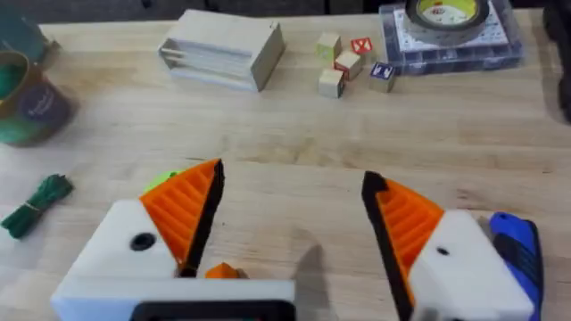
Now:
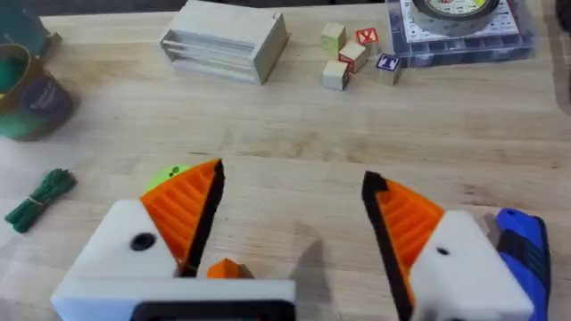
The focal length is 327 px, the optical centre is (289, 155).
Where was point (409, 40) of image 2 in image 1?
[402, 49]
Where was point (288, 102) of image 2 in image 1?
[285, 108]
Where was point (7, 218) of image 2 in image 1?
[4, 224]
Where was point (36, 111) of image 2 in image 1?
[34, 117]
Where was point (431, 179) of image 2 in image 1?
[426, 184]
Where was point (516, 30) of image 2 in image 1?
[505, 41]
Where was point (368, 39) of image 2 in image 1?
[363, 48]
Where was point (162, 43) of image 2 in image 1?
[161, 51]
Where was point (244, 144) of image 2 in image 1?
[241, 149]
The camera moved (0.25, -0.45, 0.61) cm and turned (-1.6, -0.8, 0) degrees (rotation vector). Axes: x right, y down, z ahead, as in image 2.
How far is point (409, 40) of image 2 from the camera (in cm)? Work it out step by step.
Same point in image 1: (402, 49)
Lens distortion: small
With the camera's turn undone = (402, 49) rotated by (1.6, 0.8, 0) degrees = (408, 38)
Disparity in y = 38 - 40 = -2 px, too small to triangulate
Depth by eye ≈ 46.8 cm
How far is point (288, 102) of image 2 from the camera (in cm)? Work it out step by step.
Same point in image 1: (285, 108)
Lens distortion: small
With the camera's turn undone = (285, 108) rotated by (1.6, 0.8, 0) degrees = (290, 99)
Disparity in y = 99 - 102 = -3 px, too small to triangulate
Depth by eye ≈ 49.6 cm
